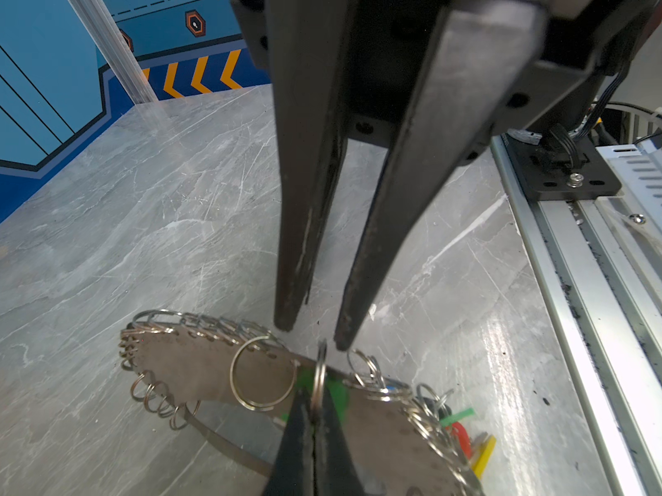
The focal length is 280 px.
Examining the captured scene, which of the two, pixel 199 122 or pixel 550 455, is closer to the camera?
pixel 550 455

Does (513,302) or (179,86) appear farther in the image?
(179,86)

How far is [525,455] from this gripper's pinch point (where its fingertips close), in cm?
14.5

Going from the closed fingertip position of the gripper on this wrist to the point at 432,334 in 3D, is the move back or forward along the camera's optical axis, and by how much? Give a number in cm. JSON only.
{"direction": "forward", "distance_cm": 11.4}

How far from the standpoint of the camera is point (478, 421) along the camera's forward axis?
174 mm

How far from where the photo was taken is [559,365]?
18.7cm

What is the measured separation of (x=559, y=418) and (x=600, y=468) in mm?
23

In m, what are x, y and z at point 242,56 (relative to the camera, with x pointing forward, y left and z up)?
(0.589, 0.195, 0.391)

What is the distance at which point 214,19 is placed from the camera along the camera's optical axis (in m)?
0.545

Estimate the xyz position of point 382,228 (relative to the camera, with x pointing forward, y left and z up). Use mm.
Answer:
(67, -12, 4)

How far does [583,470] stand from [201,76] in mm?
809

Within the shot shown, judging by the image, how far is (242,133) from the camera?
44.3cm

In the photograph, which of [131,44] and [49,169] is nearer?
[49,169]

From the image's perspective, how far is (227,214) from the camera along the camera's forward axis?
0.327m

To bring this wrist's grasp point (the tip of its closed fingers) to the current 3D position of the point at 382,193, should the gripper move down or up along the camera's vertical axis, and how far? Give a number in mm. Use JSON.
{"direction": "up", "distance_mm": 61}

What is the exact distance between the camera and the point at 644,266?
0.711 feet

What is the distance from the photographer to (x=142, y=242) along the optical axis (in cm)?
32.1

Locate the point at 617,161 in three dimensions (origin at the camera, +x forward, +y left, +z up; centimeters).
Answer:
(28.4, -27.2, 7.7)

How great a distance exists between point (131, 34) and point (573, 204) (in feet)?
2.771

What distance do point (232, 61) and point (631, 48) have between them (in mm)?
633

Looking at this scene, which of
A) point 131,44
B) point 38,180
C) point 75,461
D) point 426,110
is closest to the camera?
point 426,110

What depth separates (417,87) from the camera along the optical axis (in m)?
0.059

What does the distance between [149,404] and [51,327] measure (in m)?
0.160

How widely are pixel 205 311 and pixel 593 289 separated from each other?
308 millimetres

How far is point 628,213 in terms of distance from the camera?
0.812ft

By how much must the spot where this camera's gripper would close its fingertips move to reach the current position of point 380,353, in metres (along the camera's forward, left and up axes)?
(0.111, -0.042, -0.022)

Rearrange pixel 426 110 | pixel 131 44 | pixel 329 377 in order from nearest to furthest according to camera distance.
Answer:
pixel 426 110, pixel 329 377, pixel 131 44
